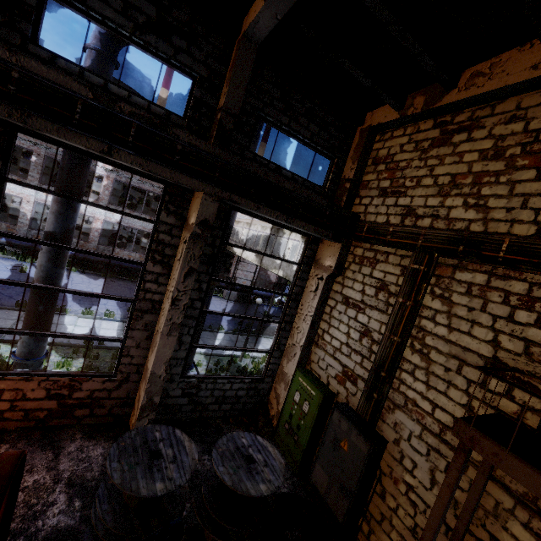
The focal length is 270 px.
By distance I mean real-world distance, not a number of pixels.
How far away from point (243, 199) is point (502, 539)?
7595mm

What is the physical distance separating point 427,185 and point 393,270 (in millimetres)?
2221

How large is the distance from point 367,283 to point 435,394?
3017 millimetres

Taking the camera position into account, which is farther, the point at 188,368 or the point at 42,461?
the point at 188,368

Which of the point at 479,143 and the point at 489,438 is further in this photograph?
the point at 479,143

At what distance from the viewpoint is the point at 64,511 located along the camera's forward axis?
4969mm

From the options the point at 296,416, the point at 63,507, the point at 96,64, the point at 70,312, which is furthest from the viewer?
the point at 70,312

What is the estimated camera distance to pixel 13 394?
6023 millimetres

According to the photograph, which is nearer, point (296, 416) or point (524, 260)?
point (524, 260)

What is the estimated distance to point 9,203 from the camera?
125ft

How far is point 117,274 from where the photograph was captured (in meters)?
22.3

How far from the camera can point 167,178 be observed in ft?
18.6

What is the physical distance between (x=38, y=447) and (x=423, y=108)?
38.9 feet

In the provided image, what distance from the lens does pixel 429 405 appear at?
5.52 metres

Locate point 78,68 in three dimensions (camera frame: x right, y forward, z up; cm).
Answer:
(-377, 530, 396)

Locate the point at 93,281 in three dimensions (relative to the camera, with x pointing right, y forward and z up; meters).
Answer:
(-12.53, 19.14, -0.81)

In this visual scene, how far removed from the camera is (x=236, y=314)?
819 cm

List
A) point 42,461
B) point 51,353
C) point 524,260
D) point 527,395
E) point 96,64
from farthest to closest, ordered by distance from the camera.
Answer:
point 51,353 > point 96,64 > point 42,461 > point 524,260 > point 527,395

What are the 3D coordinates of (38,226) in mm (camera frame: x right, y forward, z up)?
(-22652, 26406, 4332)

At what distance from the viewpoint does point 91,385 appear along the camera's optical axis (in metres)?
6.73

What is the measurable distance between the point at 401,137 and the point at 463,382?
6349mm

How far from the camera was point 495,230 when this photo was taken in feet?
17.1

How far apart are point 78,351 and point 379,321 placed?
10996mm
